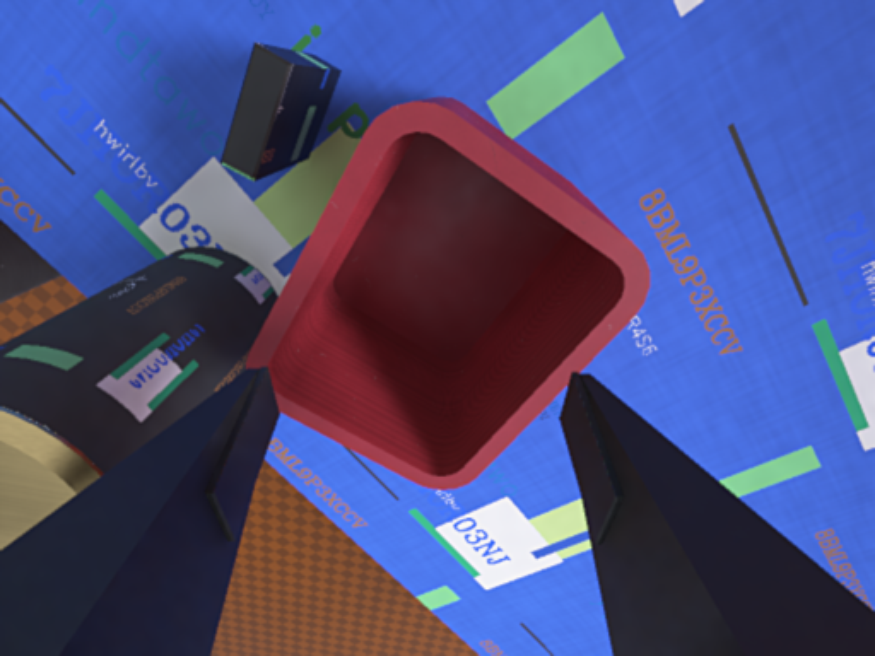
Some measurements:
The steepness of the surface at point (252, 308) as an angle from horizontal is 90 degrees.
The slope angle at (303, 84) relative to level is 90 degrees.
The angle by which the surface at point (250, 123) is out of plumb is 90 degrees.
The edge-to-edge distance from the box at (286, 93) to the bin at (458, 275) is 26 mm.
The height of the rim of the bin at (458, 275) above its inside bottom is 74 mm.
